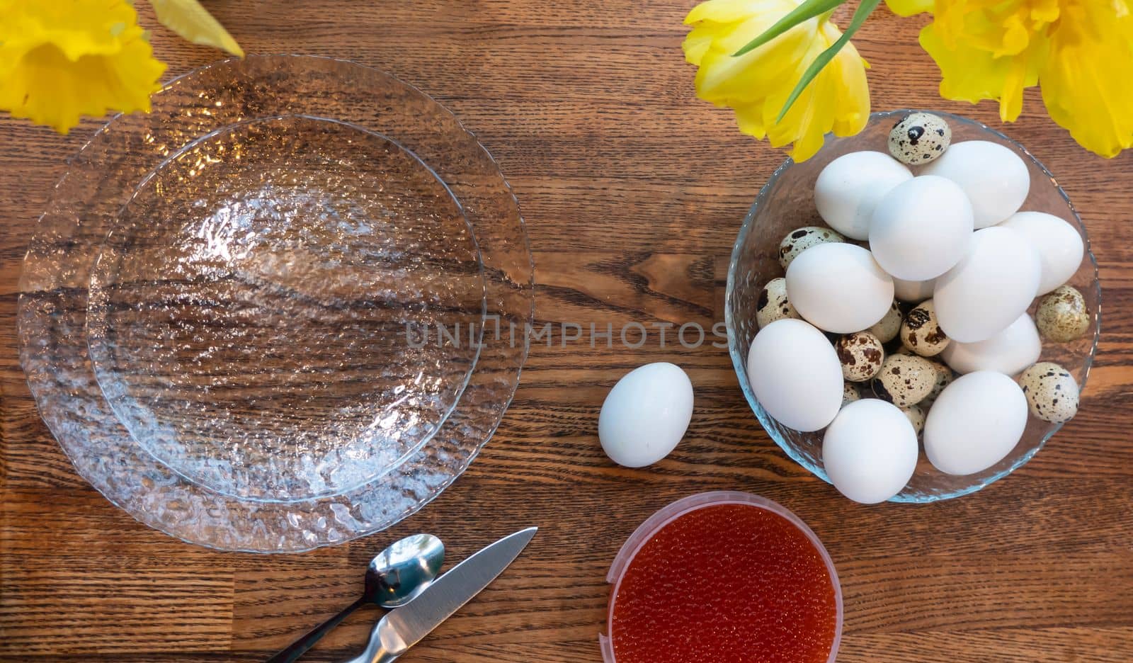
Tell me how far into the scene the white chicken egg seen at [988, 285] sits, measured from the camera.
a) 0.81 metres b) 0.45 metres
b
